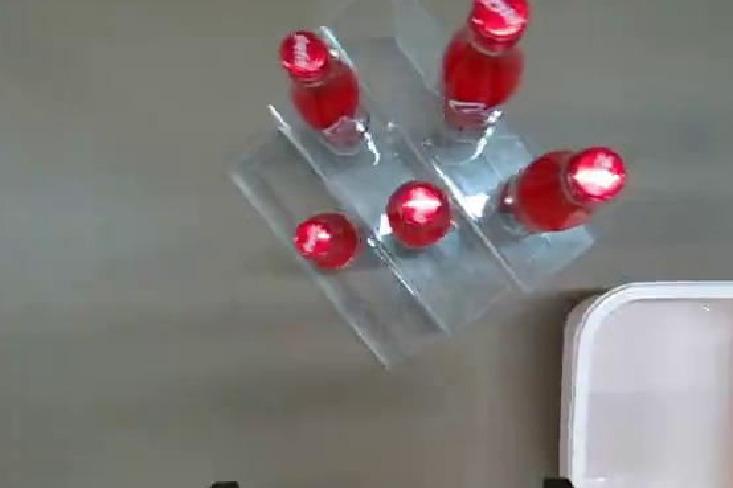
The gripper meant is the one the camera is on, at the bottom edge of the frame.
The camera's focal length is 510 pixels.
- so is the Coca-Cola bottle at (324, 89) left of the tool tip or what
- Yes
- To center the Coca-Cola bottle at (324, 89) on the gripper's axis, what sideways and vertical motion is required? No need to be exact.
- Shift 6 centimeters left and 18 centimeters up.
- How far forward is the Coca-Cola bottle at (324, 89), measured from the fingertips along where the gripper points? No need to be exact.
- Estimated 21 centimeters.
